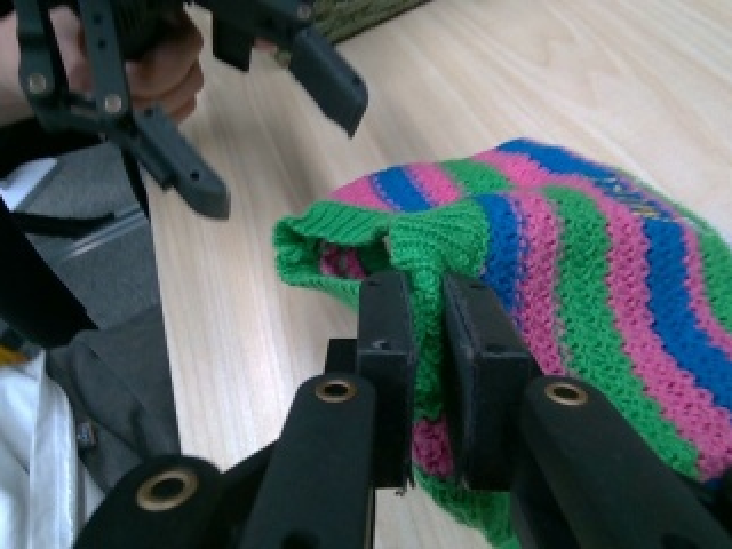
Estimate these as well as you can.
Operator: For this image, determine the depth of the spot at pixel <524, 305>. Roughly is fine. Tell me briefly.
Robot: 0.13 m from the camera.
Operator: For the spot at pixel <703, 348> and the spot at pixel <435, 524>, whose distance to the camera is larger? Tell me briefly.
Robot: The spot at pixel <435, 524> is further.
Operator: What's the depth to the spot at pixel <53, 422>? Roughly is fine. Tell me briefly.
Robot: I'd estimate 0.31 m.
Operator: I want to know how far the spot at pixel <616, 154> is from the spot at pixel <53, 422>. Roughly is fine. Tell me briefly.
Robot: Looks like 0.35 m.
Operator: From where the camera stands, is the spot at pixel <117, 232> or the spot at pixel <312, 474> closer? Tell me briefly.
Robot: Pretty sure it's the spot at pixel <312, 474>.
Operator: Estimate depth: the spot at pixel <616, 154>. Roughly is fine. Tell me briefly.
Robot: The camera is 0.22 m from the spot at pixel <616, 154>.
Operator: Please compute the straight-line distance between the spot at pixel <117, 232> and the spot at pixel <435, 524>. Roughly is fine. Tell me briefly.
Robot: roughly 1.40 m
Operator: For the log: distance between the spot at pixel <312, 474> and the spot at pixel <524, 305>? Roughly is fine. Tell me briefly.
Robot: Roughly 0.09 m in a straight line.
